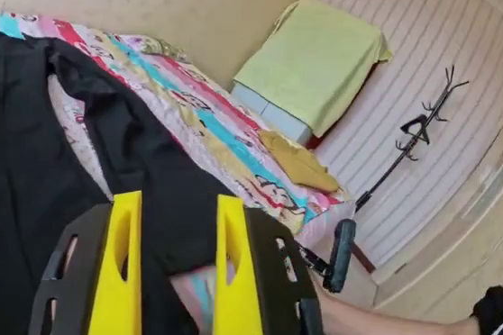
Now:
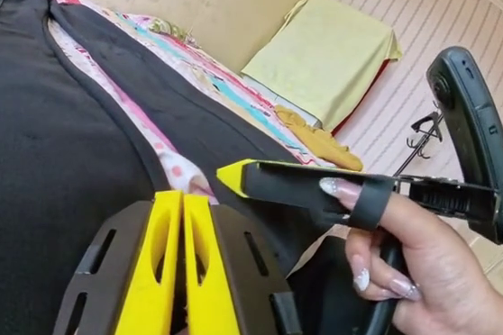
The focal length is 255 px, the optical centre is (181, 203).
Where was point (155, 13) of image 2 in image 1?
[146, 32]
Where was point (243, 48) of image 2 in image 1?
[234, 55]
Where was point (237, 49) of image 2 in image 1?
[228, 57]
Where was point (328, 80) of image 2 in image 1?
[318, 86]
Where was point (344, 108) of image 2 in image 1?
[334, 112]
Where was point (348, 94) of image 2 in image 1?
[337, 99]
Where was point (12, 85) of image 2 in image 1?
[48, 219]
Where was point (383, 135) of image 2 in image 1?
[372, 138]
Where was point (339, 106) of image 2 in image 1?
[329, 111]
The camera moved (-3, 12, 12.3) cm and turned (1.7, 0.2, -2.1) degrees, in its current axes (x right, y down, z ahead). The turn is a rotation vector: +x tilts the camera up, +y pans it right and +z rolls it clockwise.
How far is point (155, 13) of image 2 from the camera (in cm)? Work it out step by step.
Same point in image 1: (146, 32)
Lens distortion: too large to triangulate
Estimated depth ≈ 145.3 cm
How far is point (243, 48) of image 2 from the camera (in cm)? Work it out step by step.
Same point in image 1: (234, 55)
Lens distortion: too large to triangulate
Estimated depth ≈ 198.1 cm
